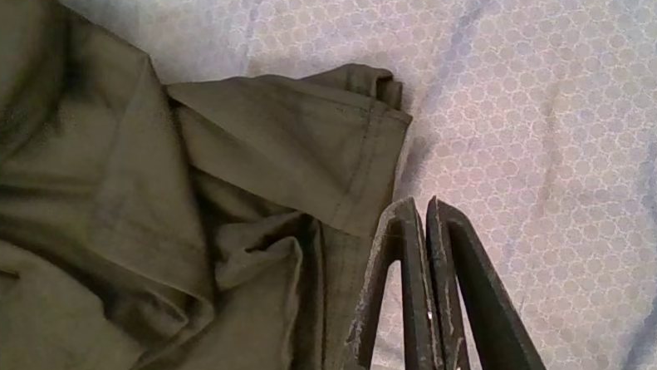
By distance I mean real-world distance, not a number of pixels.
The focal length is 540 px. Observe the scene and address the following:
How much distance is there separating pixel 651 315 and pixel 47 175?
296 mm

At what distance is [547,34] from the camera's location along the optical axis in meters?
0.245

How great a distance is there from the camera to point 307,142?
25.0 centimetres

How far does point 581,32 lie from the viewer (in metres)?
0.241

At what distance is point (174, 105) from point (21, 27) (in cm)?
7.2

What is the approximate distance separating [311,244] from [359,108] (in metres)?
0.069

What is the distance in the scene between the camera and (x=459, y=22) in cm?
25.5

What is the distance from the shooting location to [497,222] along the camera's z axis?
24.6 centimetres

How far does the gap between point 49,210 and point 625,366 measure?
0.287 m

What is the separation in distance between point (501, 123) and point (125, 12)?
203mm

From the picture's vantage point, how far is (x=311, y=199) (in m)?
0.244

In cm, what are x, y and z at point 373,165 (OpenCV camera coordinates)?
(2.1, -0.8, 24.5)

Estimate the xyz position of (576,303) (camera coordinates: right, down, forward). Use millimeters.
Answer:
(116, 56, 237)

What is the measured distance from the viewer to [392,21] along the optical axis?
26.3 centimetres

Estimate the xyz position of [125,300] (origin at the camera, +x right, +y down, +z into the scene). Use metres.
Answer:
(-0.099, 0.057, 0.265)

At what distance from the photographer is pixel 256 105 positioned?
25.3cm

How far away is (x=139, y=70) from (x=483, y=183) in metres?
0.169

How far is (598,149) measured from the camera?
238 millimetres
